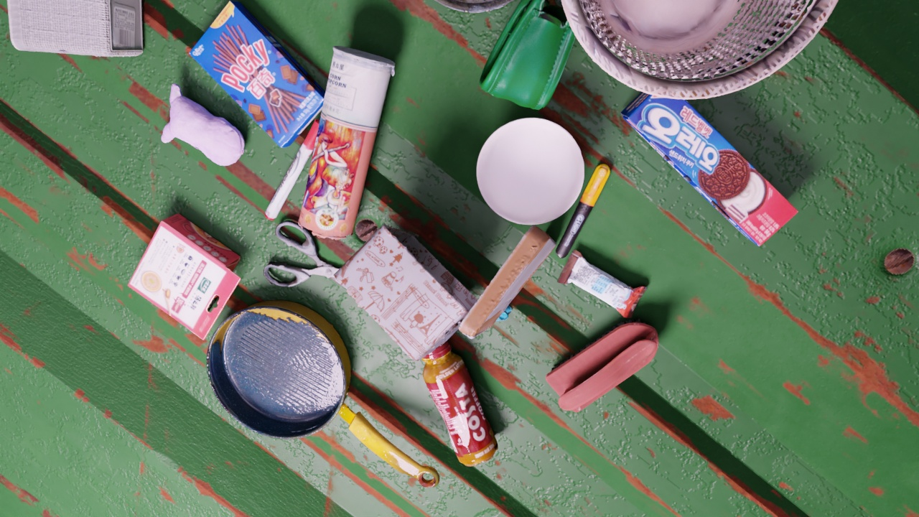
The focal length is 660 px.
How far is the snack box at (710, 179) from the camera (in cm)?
72.2
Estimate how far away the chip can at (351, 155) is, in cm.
77.6
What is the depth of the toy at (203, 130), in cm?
81.8
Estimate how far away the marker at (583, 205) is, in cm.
78.2
